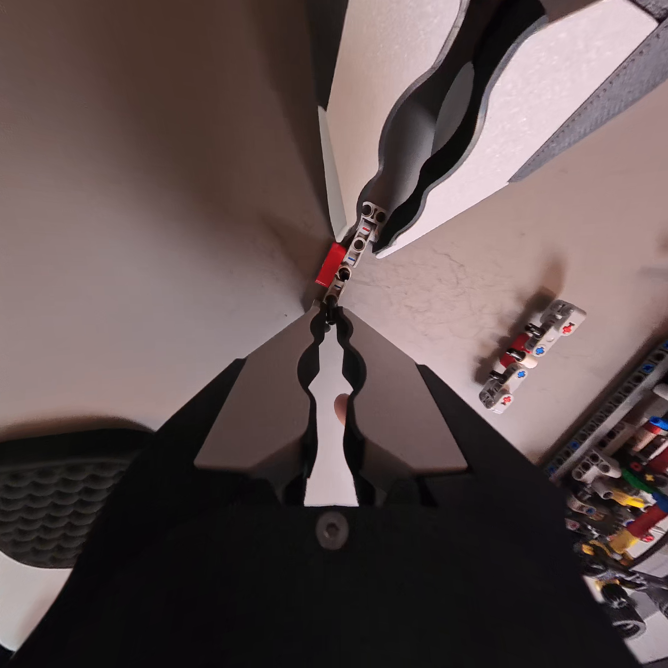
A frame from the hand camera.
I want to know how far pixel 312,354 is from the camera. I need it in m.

roughly 0.102 meters

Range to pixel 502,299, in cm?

roughly 16.0 centimeters

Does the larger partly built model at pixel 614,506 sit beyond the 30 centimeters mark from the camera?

no

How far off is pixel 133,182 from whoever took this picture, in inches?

roughly 5.5 inches

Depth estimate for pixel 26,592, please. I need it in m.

roughly 0.287 meters

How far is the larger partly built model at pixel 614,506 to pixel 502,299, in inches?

roughly 6.7 inches

